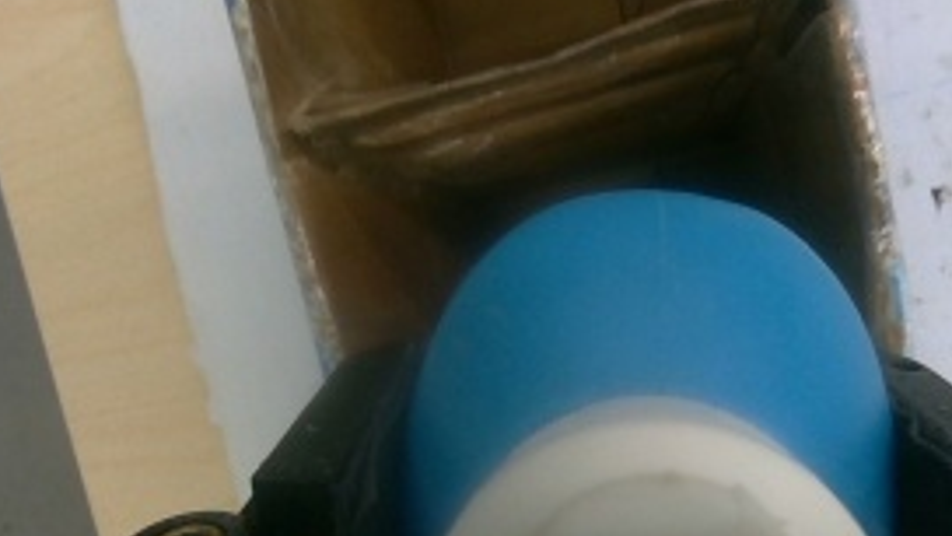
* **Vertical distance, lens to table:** 0.31 meters
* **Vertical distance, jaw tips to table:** 0.20 meters
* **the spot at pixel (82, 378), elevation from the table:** 0.00 meters
